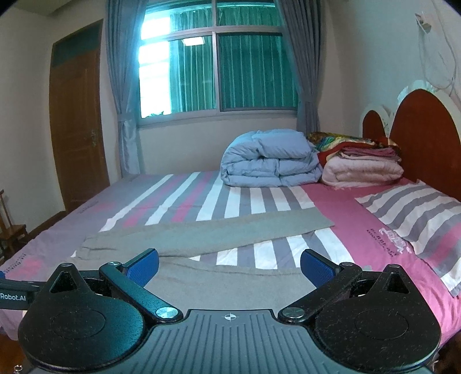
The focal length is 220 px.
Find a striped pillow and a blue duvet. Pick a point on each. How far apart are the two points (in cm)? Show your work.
Striped pillow: at (413, 206), depth ~ 57.1 cm
Blue duvet: at (272, 157), depth ~ 107.4 cm
Difference in the image plane ~ 51.1 cm
Depth difference = 107.4 - 57.1 = 50.3 cm
Straight-line distance = sqrt(difference in the image plane**2 + depth difference**2) = sqrt(51.1**2 + 50.3**2) = 71.7 cm
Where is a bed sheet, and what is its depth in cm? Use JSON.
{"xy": [138, 200], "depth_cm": 102.3}
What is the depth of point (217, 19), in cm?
153.8
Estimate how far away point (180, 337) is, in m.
0.047
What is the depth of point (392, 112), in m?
0.999
